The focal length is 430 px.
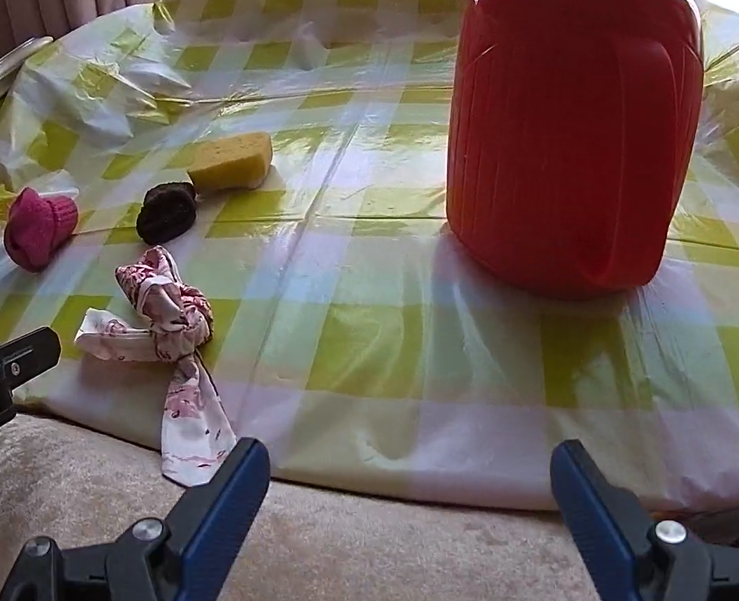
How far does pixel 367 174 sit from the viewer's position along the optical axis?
1.049 feet

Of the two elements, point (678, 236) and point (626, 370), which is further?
point (678, 236)

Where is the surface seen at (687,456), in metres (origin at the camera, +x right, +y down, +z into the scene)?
(0.144, 0.070, 0.147)

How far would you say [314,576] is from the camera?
115mm

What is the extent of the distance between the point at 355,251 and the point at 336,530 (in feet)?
0.551

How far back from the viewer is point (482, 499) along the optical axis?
0.514 feet

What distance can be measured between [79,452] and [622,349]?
27.5 cm

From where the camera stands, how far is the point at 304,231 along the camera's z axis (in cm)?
28.1

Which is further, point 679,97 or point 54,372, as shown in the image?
point 54,372

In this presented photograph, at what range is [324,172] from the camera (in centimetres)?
33.1

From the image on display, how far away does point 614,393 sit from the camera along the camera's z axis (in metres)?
0.176

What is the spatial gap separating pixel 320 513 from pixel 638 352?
171mm

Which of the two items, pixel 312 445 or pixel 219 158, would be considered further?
pixel 219 158

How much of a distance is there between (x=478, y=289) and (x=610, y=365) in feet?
0.269

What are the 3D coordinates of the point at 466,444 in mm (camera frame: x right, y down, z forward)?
(41, 61, 172)

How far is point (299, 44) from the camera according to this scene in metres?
0.515

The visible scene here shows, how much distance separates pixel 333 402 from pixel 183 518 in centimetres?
11.9

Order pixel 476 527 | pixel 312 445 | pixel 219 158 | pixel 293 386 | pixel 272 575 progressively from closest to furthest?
pixel 272 575 → pixel 476 527 → pixel 312 445 → pixel 293 386 → pixel 219 158

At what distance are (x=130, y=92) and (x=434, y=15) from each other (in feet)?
1.375

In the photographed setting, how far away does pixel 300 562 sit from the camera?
120mm

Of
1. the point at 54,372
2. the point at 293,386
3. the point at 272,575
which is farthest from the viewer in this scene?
the point at 54,372

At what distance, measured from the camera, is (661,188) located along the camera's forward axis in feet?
0.395

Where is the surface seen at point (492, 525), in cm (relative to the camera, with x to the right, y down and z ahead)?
(4.6, 8.6, 14.4)
